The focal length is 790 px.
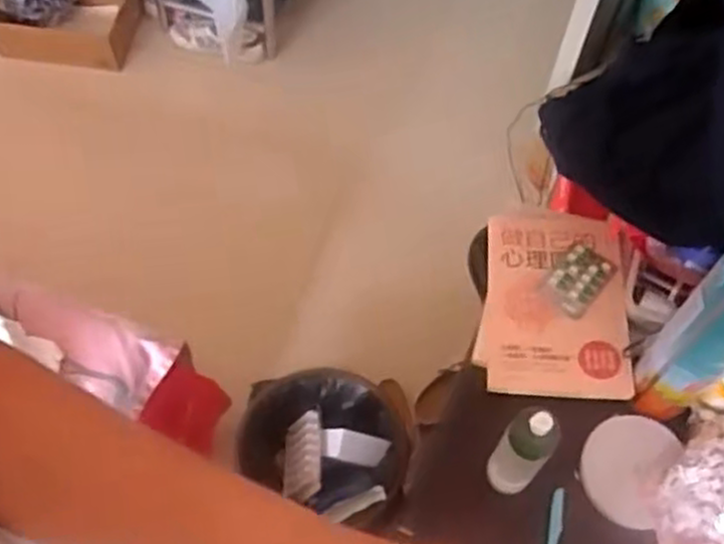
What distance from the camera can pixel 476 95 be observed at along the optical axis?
7.060 feet

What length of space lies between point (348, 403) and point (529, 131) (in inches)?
34.30

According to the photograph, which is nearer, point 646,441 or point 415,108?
point 646,441

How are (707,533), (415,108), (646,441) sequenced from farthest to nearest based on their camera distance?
(415,108), (646,441), (707,533)

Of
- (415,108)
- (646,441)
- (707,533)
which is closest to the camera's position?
(707,533)

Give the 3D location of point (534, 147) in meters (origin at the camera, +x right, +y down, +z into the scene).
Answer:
(0.411, -0.295, 1.859)

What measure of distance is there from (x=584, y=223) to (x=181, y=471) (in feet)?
2.224

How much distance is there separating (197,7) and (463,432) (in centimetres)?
141.8

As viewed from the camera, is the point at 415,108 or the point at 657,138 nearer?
the point at 657,138

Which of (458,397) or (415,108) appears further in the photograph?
(415,108)

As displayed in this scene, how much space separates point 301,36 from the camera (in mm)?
2233

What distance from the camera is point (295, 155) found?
241.6 centimetres

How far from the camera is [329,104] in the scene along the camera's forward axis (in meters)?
2.267

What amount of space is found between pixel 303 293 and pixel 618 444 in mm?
1918

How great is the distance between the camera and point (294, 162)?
2.432 metres

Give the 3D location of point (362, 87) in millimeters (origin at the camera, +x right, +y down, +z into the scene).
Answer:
(3, -513, 2209)

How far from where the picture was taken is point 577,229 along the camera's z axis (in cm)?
88.9

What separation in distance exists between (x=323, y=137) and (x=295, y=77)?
0.697 feet

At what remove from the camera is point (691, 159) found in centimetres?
70.9

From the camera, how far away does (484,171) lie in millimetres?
2281

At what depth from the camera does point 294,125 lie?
7.672 ft

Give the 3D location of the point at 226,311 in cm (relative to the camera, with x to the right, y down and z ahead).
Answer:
(-45.4, 13.2, 270.3)

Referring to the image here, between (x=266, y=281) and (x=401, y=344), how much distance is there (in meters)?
0.492
